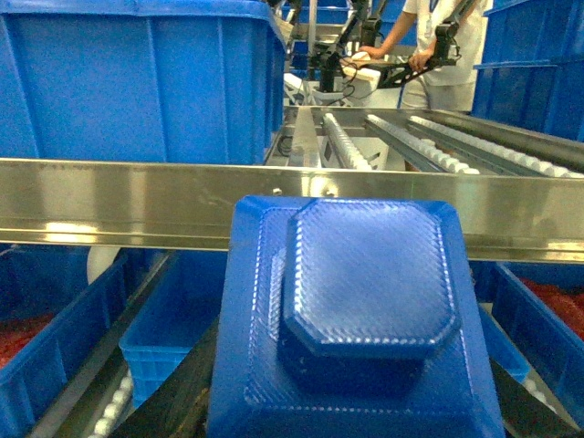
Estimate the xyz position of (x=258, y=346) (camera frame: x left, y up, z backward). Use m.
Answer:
(0.007, -0.019, -0.060)

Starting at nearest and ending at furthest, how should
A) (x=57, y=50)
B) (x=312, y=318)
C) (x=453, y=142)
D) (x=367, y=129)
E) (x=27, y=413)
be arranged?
(x=312, y=318)
(x=57, y=50)
(x=27, y=413)
(x=453, y=142)
(x=367, y=129)

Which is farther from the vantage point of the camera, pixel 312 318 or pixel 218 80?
pixel 218 80

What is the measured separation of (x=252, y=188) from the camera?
38.3 centimetres

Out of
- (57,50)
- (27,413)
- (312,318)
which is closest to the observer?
(312,318)

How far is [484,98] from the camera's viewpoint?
1166mm

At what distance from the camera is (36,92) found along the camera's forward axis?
1.144 feet

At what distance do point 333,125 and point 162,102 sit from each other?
74.8 cm

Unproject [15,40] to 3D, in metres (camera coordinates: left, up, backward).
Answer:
(0.251, 0.166, -0.327)

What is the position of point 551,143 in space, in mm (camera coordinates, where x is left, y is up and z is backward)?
(-488, 164, -712)

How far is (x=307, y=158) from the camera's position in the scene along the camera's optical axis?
45.9cm

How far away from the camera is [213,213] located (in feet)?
1.290

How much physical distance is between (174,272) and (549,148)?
91.8 cm

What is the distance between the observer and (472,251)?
435mm

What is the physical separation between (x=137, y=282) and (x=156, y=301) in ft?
1.203

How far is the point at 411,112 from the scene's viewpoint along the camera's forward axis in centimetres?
126.9

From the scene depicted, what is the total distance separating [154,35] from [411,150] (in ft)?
1.851

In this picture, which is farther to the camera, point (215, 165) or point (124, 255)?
point (124, 255)

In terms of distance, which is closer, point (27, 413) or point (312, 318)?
point (312, 318)

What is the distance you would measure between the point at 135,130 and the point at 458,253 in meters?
0.371

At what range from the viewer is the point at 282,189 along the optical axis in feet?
1.214

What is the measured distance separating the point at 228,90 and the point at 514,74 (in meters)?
0.950

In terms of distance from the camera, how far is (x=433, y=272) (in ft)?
0.207
